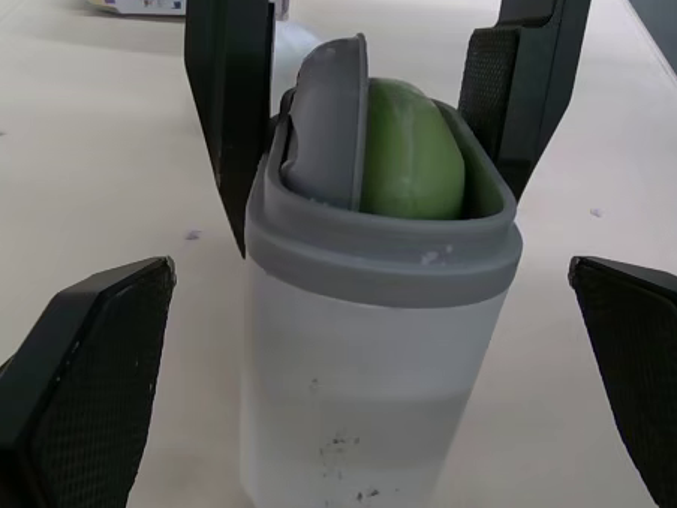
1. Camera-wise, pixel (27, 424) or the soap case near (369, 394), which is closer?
pixel (27, 424)
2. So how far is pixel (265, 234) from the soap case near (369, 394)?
around 1.2 inches
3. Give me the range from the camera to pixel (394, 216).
around 3.4 inches
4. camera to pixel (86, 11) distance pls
around 13.5 inches
